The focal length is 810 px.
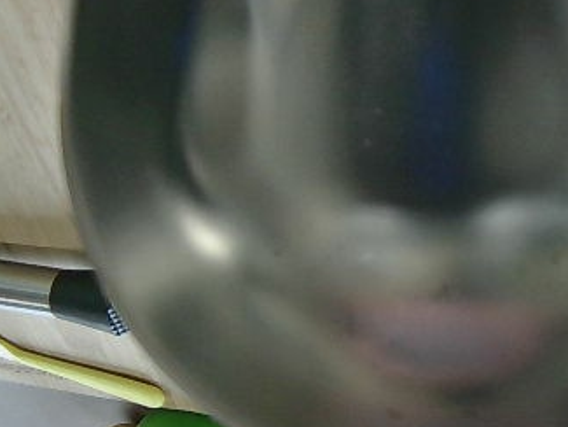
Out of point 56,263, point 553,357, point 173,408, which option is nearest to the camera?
point 553,357

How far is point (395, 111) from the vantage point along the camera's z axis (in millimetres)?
95

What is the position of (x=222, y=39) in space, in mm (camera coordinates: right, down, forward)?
(-8, -22, 103)

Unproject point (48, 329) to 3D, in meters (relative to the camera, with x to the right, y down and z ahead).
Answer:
(-0.136, 0.068, 0.483)

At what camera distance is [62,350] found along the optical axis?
1.646 ft

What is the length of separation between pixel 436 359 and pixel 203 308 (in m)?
0.029

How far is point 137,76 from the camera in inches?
4.06

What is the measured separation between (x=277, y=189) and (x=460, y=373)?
0.101 feet

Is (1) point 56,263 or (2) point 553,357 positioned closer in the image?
(2) point 553,357

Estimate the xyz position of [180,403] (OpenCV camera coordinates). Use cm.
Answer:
(-6.5, 12.1, 52.0)

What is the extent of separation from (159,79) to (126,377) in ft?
1.407

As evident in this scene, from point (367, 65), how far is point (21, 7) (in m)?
0.229

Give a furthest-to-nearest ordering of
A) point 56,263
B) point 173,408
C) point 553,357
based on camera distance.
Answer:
1. point 173,408
2. point 56,263
3. point 553,357

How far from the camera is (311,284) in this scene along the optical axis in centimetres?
9.7

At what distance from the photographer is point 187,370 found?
0.325 feet

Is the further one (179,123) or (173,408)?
(173,408)

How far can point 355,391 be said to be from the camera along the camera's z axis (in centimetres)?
9.3

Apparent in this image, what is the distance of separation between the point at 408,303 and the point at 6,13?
0.813 feet

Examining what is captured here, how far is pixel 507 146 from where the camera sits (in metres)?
0.092

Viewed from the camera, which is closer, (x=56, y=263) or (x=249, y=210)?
(x=249, y=210)

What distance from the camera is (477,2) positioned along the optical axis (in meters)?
0.097

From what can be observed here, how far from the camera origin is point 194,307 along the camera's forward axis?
10.0 cm
